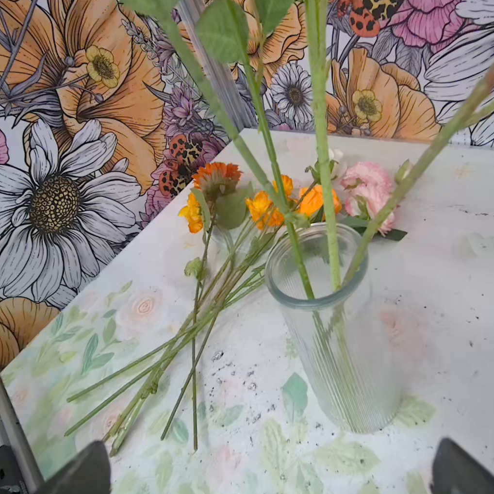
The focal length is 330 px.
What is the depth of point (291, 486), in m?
0.319
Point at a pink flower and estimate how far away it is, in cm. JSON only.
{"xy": [365, 174], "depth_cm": 47.3}
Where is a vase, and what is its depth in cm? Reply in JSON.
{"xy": [336, 324], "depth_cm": 20.7}
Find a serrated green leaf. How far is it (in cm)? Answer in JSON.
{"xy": [216, 29], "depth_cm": 21.7}
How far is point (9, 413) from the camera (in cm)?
51.3
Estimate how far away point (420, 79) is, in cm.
51.3
